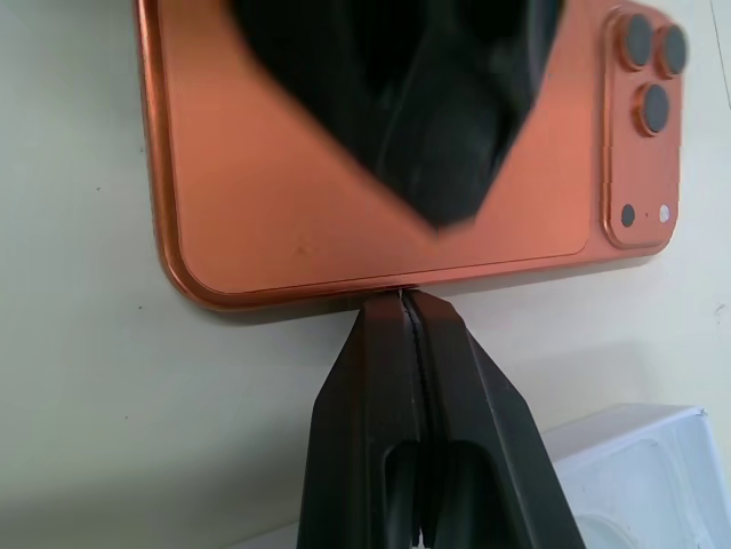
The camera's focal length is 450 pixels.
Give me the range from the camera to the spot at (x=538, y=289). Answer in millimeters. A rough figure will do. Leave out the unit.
130
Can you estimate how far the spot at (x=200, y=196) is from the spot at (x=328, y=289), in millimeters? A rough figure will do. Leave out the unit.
29
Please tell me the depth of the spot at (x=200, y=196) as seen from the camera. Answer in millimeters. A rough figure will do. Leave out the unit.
78
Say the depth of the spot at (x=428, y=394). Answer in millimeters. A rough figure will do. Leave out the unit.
65
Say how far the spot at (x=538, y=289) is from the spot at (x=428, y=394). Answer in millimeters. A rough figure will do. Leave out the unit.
79
